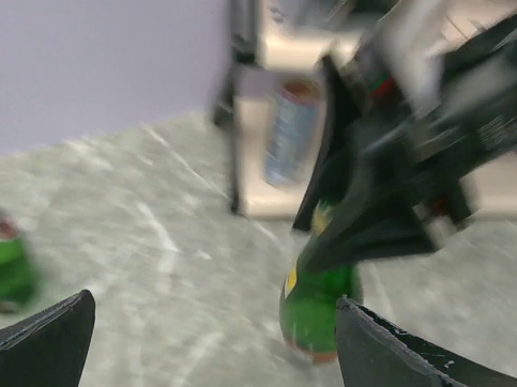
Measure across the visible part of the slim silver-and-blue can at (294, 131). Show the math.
Real size: about 5.0 cm
Edge pixels: (272, 128), (312, 135)
Size in the image = sqrt((312 - 272)^2 + (135 - 128)^2) = 41 px
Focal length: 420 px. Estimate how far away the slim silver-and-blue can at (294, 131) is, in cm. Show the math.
Depth = focal length * real size / size in the image = 420 * 5.0 / 41 = 51.2 cm
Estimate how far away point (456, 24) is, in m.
0.463
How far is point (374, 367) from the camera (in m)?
0.109
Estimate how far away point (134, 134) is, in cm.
66.0
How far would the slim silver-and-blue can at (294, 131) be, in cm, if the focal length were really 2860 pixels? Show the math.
Depth = focal length * real size / size in the image = 2860 * 5.0 / 41 = 348.8 cm
